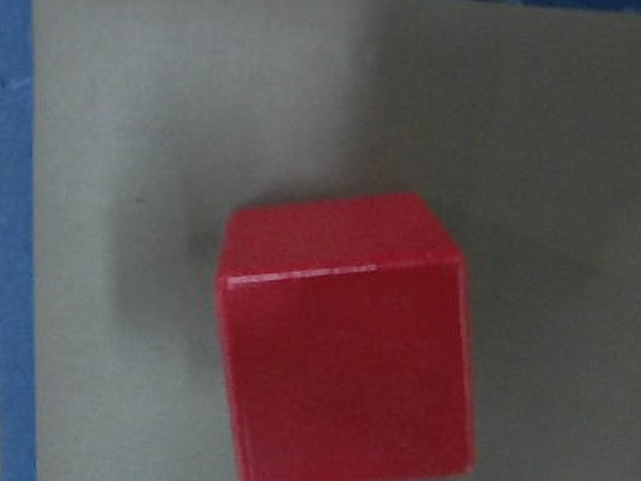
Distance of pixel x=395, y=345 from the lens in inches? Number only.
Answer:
6.1
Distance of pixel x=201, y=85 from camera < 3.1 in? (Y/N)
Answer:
N
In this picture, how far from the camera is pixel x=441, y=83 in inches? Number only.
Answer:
7.3
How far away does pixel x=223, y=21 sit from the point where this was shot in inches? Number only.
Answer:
7.0
